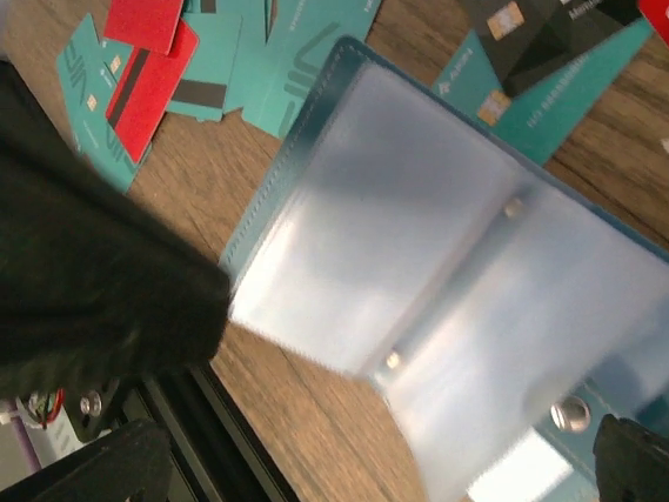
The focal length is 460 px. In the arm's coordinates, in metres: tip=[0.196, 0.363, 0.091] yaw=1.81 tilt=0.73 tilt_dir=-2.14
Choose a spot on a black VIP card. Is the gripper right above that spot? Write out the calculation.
Black VIP card: at (532, 37)
Spot straight below the gripper: (473, 402)
Gap right in the image ≈ 0.015 m
Gap up in the image ≈ 0.122 m
Image right, in the arm's axes = (cos(yaw), sin(yaw)) = (cos(1.81), sin(1.81)) = (-0.237, 0.972)
Image up, in the arm's axes = (-sin(yaw), cos(yaw)) = (-0.972, -0.237)
Move = gap right × image right + gap up × image up = 0.015 × (-0.237, 0.972) + 0.122 × (-0.972, -0.237) = (-0.122, -0.014) m
Goal = tip + move = (0.196, 0.363) + (-0.122, -0.014) = (0.074, 0.349) m
Length of the move = √((-0.122)² + (-0.014)²) = 0.123 m
Lined up (within 0.02 m)? 0.123 ≥ 0.02, so no
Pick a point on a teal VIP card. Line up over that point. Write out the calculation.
Teal VIP card: at (307, 28)
Spot straight below the gripper: (473, 402)
Gap right in the image ≈ -0.083 m
Gap up in the image ≈ 0.156 m
Image right, in the arm's axes = (cos(yaw), sin(yaw)) = (cos(1.81), sin(1.81)) = (-0.237, 0.972)
Image up, in the arm's axes = (-sin(yaw), cos(yaw)) = (-0.972, -0.237)
Move = gap right × image right + gap up × image up = -0.083 × (-0.237, 0.972) + 0.156 × (-0.972, -0.237) = (-0.132, -0.118) m
Goal = tip + move = (0.196, 0.363) + (-0.132, -0.118) = (0.064, 0.245) m
Length of the move = √((-0.132)² + (-0.118)²) = 0.177 m
Lined up to begin with (within 0.02 m)? 0.177 ≥ 0.02, so no
